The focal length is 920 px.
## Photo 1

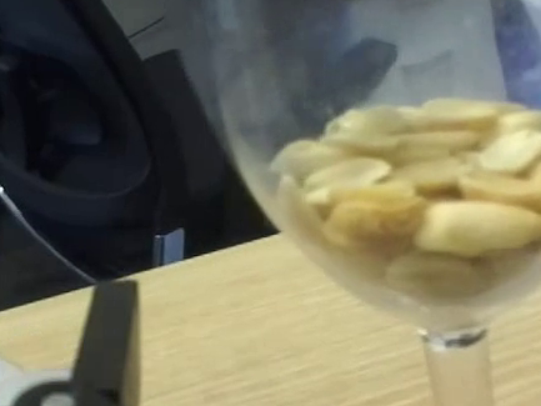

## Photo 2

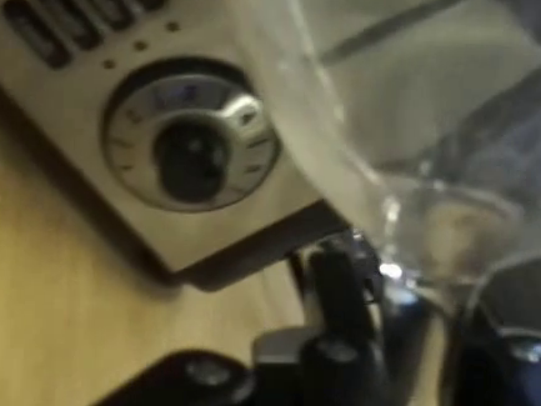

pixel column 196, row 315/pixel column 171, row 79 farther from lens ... pixel column 196, row 315
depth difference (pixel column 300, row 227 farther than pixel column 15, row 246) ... 4cm
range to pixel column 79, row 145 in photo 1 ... 125cm
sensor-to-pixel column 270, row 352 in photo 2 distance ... 14cm
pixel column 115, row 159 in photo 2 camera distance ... 27cm
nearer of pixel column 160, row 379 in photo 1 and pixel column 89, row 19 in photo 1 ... pixel column 160, row 379 in photo 1
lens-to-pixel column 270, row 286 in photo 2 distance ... 42cm
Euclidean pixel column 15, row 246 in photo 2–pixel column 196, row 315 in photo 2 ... 10cm
